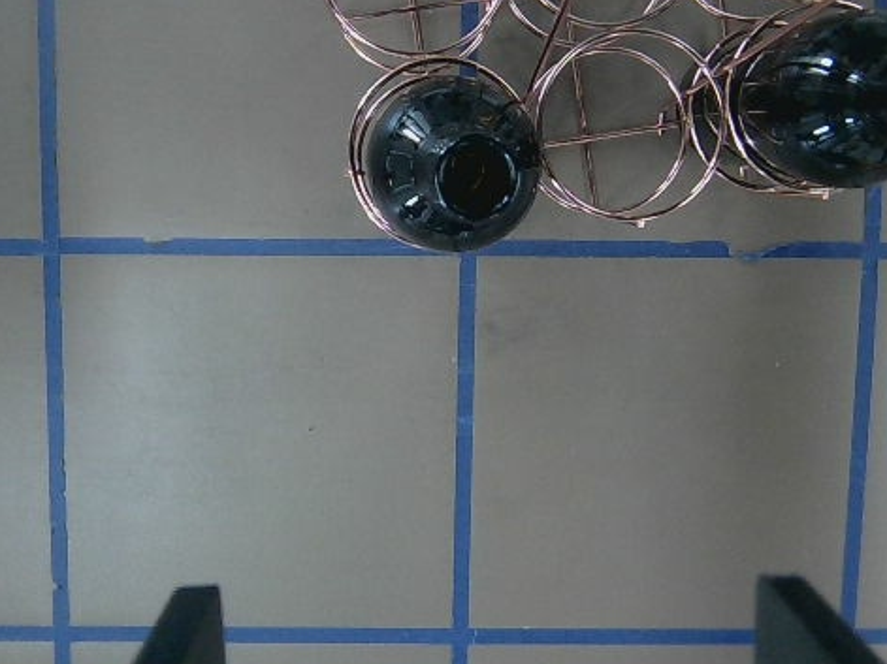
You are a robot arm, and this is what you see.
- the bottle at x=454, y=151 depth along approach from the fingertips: 0.10 m
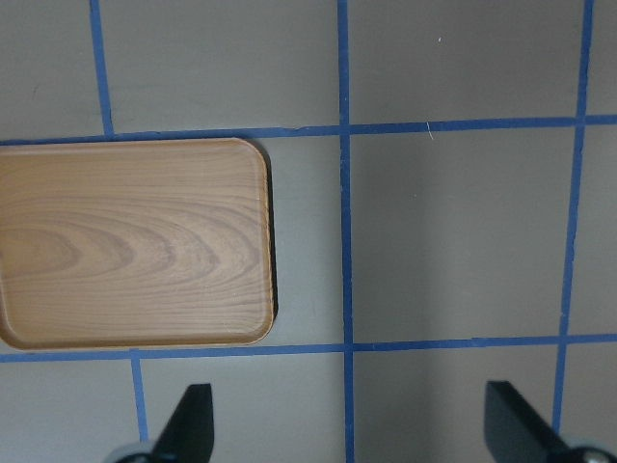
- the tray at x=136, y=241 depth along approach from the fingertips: 0.32 m
